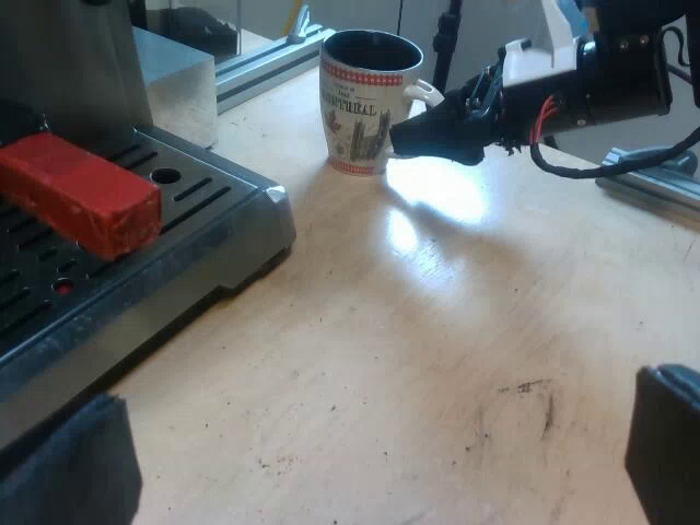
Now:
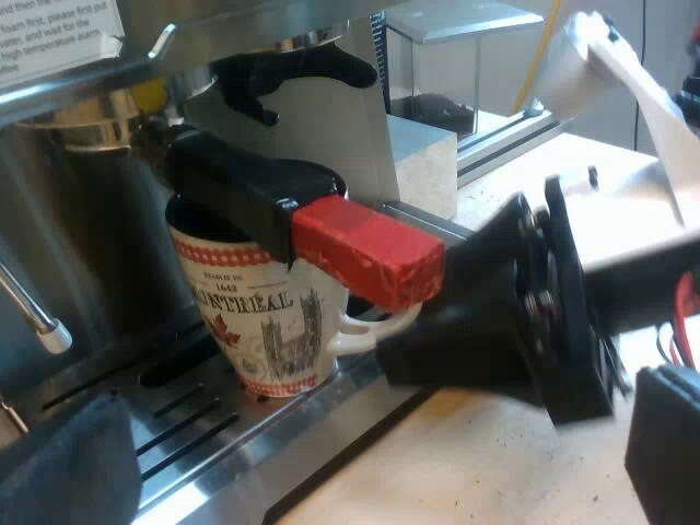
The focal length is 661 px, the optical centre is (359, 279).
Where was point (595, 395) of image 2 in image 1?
moved
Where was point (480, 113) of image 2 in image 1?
[244, 33]
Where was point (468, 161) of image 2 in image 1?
[230, 85]
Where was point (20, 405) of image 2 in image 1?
out of view
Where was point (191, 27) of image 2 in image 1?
out of view
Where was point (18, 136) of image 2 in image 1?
out of view
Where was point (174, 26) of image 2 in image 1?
out of view
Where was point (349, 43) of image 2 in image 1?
out of view
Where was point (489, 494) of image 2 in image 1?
[237, 415]
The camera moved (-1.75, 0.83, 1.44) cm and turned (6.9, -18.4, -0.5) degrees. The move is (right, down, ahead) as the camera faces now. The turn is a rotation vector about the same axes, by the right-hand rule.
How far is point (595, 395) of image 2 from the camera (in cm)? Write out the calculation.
Same point in image 1: it moved, so can't triangulate
Depth by eye ~ 20.9 cm
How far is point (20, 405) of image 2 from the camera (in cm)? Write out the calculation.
Same point in image 1: out of view, so can't triangulate
Depth by eye ~ 34.1 cm
